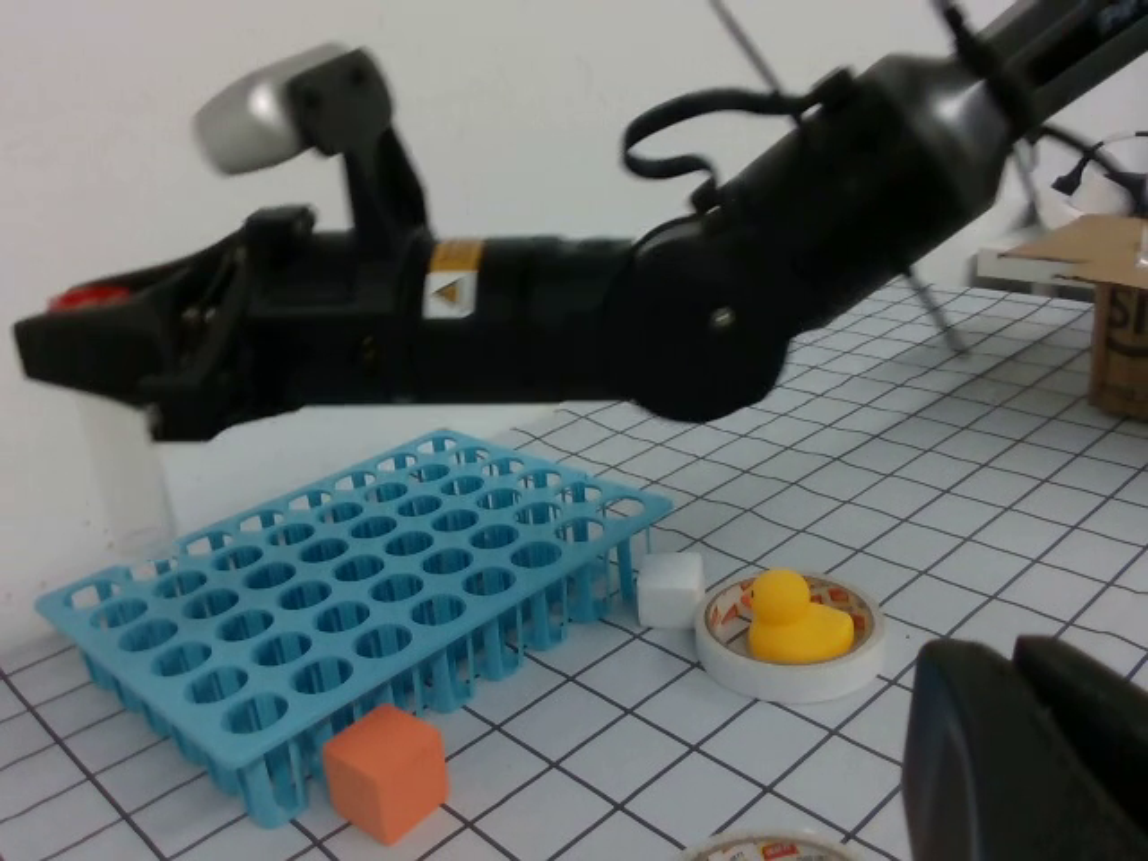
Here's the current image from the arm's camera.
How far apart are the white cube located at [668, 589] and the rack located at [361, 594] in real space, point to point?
Close to 15.5 cm.

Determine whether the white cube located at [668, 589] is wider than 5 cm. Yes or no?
No

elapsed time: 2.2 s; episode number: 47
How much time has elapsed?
2.2 s

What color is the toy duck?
The toy duck is yellow.

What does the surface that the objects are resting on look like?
It is a white surface marked with a grid of dark lines.

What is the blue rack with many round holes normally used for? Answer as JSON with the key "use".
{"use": "holding tubes upright"}

